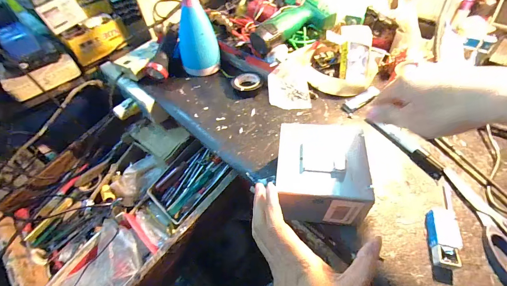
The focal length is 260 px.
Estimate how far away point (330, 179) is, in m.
0.301
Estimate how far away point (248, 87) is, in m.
0.510
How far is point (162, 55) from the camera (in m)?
0.532
